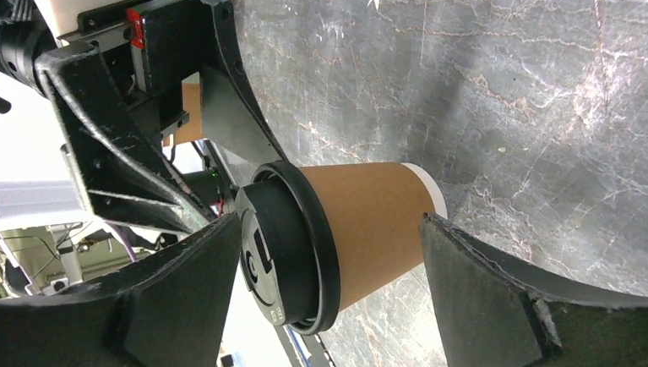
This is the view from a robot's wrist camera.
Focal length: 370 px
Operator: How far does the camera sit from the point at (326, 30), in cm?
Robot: 28 centimetres
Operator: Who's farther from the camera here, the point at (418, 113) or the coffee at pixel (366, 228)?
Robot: the point at (418, 113)
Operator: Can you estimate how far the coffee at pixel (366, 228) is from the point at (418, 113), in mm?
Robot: 83 millimetres
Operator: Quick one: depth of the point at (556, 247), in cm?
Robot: 16 centimetres
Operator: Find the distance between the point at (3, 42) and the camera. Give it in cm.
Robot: 20 centimetres
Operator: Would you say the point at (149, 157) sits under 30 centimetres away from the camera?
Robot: yep
